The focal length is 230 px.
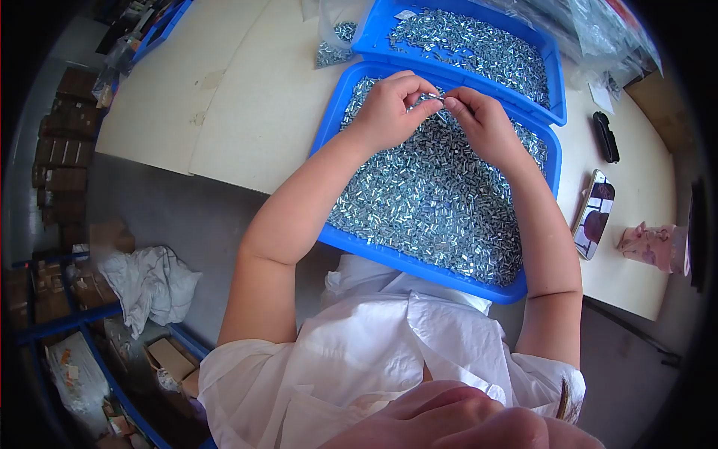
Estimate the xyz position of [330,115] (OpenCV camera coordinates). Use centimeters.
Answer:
(-3.5, -17.8, 31.4)

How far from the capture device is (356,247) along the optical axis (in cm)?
33.2

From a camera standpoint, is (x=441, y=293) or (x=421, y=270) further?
(x=441, y=293)

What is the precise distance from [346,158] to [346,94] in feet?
0.491

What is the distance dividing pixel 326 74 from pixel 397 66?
5.25 inches

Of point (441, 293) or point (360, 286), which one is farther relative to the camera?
point (360, 286)

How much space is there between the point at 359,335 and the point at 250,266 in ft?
0.513

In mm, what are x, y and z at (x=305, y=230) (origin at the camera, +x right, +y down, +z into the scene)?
(-60, -5, 281)

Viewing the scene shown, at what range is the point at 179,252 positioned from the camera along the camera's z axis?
1434 millimetres

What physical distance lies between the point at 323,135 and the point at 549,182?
36.2 centimetres

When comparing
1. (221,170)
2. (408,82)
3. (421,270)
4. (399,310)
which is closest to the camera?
(408,82)

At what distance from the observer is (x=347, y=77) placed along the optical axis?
0.304 m

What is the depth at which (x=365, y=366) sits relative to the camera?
0.201 m

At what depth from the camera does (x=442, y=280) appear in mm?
311

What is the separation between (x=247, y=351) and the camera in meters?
0.176

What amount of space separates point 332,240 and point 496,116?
0.272 metres

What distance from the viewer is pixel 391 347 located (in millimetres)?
221

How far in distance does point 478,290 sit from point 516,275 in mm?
74

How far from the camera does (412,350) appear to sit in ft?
0.683

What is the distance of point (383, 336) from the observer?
9.46 inches

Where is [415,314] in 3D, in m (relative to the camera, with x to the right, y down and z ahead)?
(0.076, 0.099, 0.266)

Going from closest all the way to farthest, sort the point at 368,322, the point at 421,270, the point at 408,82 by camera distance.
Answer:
the point at 408,82
the point at 368,322
the point at 421,270
